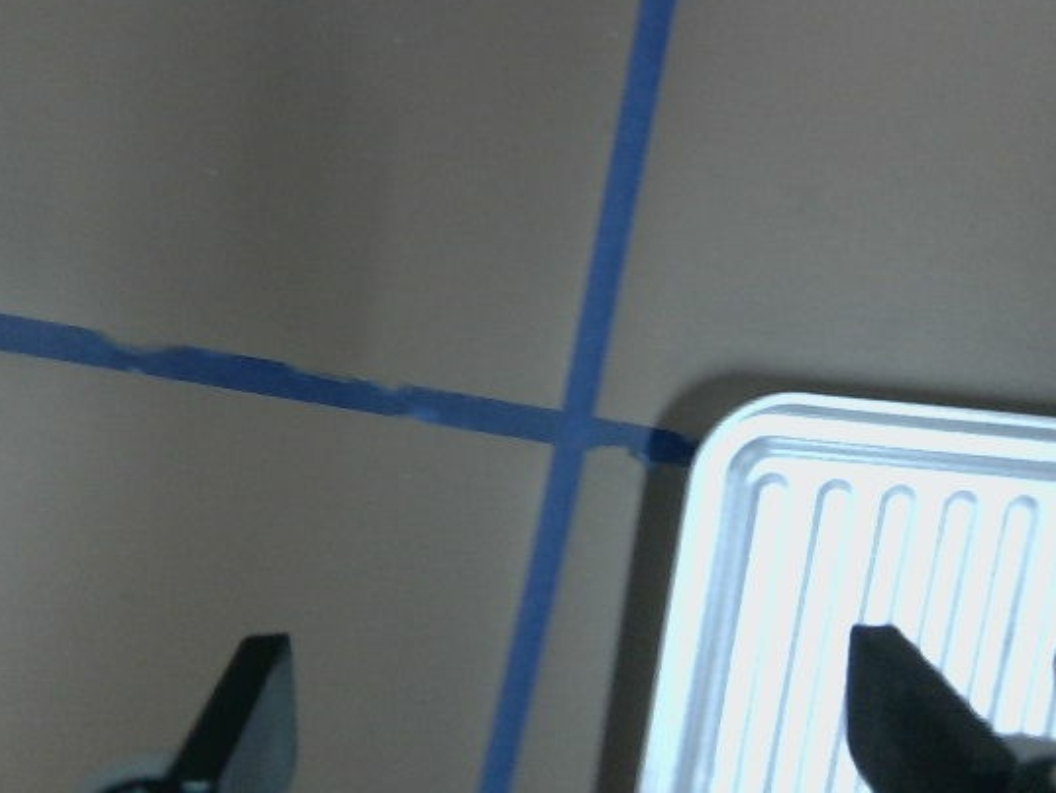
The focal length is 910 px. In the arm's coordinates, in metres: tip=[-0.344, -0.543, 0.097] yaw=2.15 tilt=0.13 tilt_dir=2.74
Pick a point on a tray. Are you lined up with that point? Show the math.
Tray: pixel (807, 597)
Where the gripper would land: (500, 504)
Gap right in the picture ≈ 0.093 m
Gap up in the picture ≈ -0.033 m
Picture right, in the arm's axes = (cos(yaw), sin(yaw)) = (cos(2.15), sin(2.15)) = (-0.547, 0.837)
Picture up, in the arm's axes = (-sin(yaw), cos(yaw)) = (-0.837, -0.547)
Move = gap right × picture right + gap up × picture up = 0.093 × (-0.547, 0.837) + (-0.033) × (-0.837, -0.547) = (-0.023, 0.096) m
New position = tip + move = (-0.344, -0.543) + (-0.023, 0.096) = (-0.367, -0.447) m
Length of the move = √((-0.023)² + 0.096²) = 0.099 m
Lined up (within 0.02 m)? 0.099 ≥ 0.02, so no
